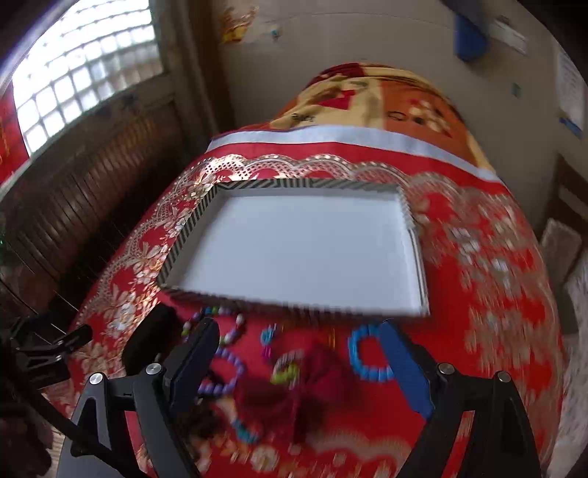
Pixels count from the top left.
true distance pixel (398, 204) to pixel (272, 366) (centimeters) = 30
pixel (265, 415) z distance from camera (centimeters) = 17
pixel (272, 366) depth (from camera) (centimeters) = 21
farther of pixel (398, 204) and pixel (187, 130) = pixel (187, 130)
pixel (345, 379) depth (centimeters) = 18
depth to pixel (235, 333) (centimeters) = 24
